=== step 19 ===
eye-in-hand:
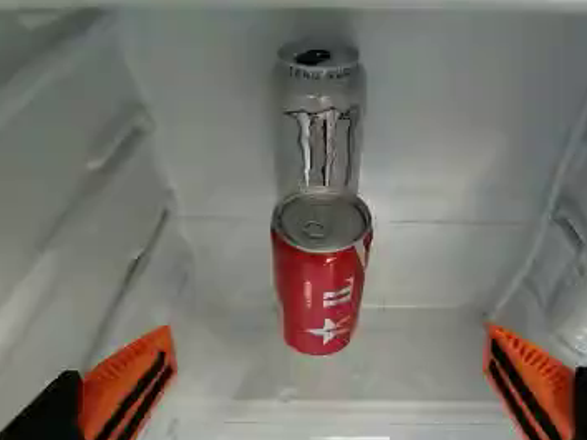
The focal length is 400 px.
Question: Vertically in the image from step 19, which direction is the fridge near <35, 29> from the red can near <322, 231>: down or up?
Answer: Up.

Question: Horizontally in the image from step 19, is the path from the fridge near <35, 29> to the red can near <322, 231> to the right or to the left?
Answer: Right.

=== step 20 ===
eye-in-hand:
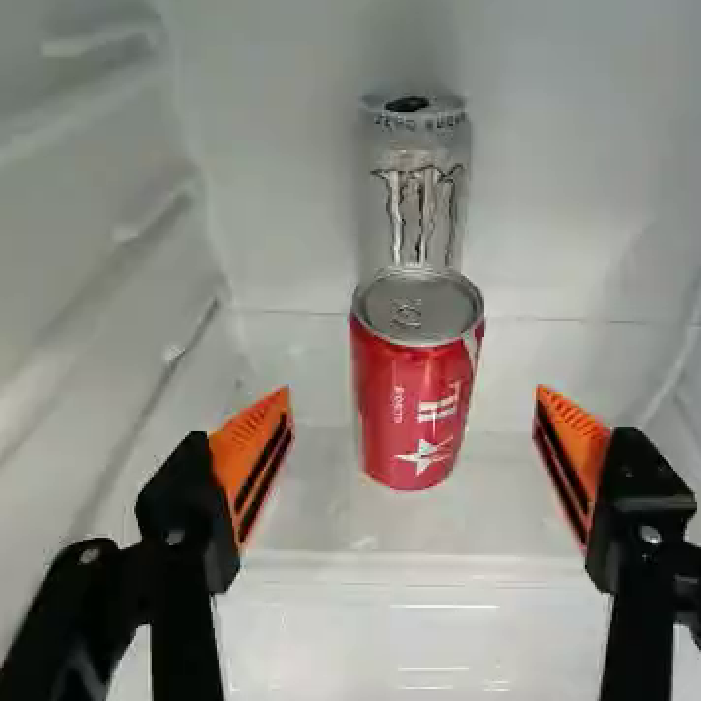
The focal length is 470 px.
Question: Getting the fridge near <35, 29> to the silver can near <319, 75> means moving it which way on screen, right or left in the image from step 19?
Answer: Right.

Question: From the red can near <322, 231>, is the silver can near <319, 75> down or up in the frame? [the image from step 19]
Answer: Up.

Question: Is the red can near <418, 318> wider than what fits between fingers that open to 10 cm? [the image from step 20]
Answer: No.

